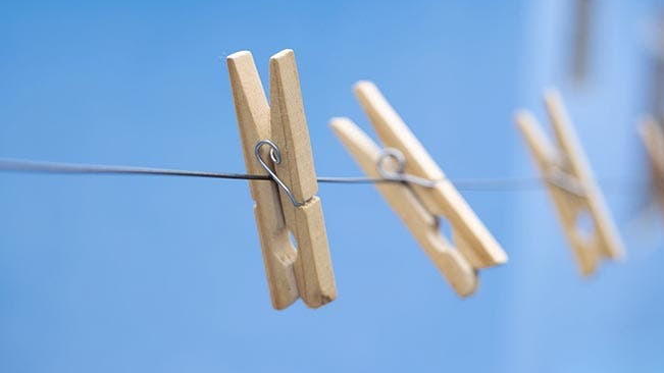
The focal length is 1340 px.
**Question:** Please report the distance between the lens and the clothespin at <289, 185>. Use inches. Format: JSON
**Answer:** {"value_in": 14.3}

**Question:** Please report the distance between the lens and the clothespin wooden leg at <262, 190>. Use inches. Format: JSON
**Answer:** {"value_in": 14.4}

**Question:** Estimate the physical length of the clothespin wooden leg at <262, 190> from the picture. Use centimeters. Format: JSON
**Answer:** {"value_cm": 7.0}

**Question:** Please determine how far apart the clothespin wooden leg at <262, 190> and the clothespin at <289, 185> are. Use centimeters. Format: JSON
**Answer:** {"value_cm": 0.8}

